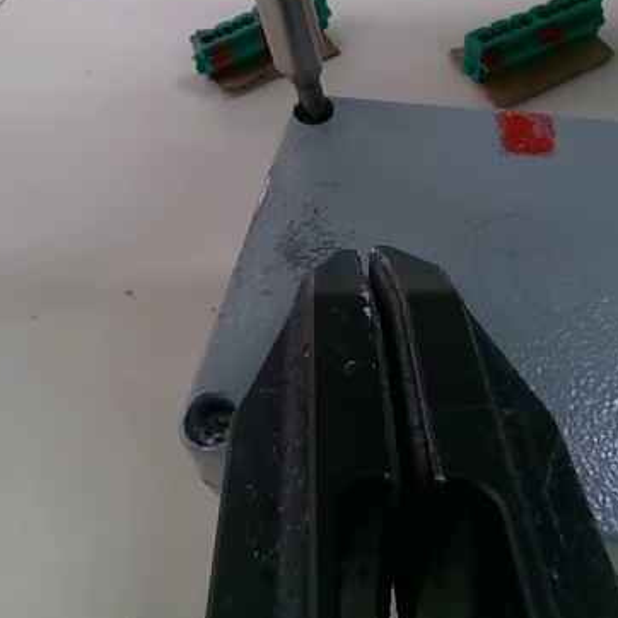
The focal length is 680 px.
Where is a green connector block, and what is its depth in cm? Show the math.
Pixel: (495, 48)
Edges: (462, 64), (601, 4)
Span in the image = sqrt((601 - 462)^2 + (64 - 4)^2) = 151 px
Actual span: about 4.7 cm
Distance from the camera = focal length * actual span / span in the image = 680 * 4.7 / 151 = 21.2 cm
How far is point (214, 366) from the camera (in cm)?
9.8
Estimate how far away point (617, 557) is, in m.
0.082
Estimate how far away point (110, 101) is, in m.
0.225
